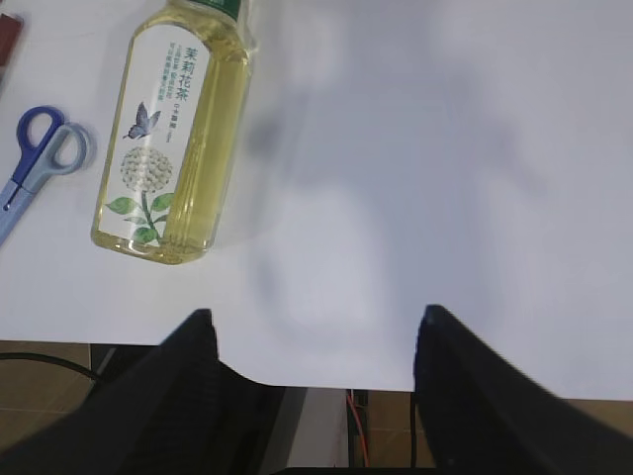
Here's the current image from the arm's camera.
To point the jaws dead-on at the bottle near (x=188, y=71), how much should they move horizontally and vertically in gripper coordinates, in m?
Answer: 0.063 m to the left / 0.037 m up
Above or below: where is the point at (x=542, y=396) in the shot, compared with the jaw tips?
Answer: below
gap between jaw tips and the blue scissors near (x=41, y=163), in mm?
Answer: 283 mm
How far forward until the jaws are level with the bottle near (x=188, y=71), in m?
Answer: 0.171 m
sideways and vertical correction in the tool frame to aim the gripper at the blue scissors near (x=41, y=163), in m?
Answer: 0.178 m to the left / 0.028 m down
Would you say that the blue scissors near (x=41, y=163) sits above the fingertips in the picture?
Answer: yes
